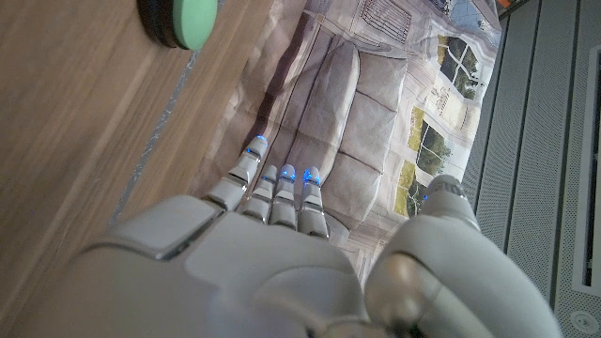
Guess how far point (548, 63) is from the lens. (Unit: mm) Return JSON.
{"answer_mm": 1271}
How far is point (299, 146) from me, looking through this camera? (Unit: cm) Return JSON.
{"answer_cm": 55.0}
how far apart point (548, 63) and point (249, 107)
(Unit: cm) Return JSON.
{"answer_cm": 183.1}
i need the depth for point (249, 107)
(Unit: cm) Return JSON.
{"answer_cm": 56.5}
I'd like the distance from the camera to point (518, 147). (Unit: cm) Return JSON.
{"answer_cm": 125.0}
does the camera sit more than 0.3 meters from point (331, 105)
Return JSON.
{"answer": true}
